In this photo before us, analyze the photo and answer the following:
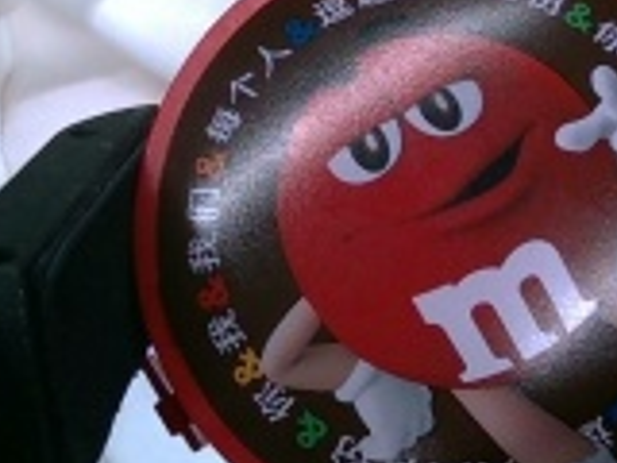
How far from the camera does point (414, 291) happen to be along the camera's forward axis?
7.9 centimetres

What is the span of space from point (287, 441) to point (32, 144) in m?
0.248

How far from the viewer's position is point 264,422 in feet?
0.265

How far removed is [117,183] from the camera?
0.272ft

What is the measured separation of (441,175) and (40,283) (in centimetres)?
3.7

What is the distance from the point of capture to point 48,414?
7.3cm

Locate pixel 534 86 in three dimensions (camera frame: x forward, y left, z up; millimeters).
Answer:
(79, -22, 14)

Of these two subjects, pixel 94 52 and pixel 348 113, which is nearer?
pixel 348 113

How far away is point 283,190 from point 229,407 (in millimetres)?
21

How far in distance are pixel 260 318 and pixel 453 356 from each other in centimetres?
1.9

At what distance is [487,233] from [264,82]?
1.03 inches

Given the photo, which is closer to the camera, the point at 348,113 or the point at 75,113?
the point at 348,113

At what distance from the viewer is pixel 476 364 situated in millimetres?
79

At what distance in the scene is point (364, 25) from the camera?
0.266 feet

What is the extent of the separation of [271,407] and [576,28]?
4.7cm

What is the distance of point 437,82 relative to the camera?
0.262 feet

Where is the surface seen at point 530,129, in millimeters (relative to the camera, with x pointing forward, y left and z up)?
(79, -21, 10)

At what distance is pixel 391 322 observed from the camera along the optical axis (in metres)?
0.080

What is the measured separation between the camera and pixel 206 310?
82 millimetres

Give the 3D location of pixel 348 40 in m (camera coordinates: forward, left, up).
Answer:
(0.081, -0.004, 0.019)
